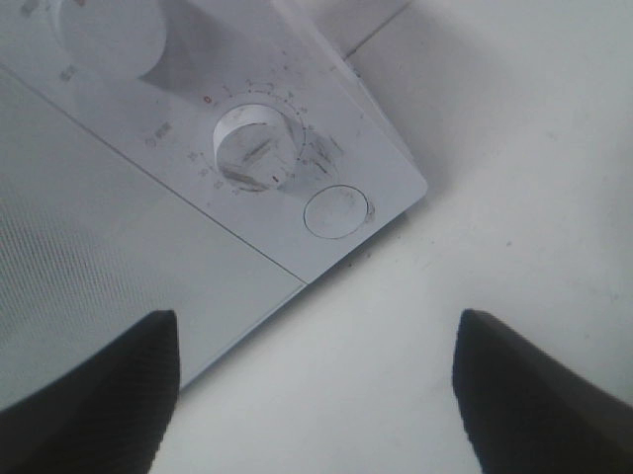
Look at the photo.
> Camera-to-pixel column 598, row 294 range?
7.7 inches
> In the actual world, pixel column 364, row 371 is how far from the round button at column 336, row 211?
3.3 inches
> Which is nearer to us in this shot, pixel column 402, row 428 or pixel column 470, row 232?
pixel column 402, row 428
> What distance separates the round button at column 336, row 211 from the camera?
10.4 inches
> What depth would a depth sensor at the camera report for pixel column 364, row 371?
10.0 inches
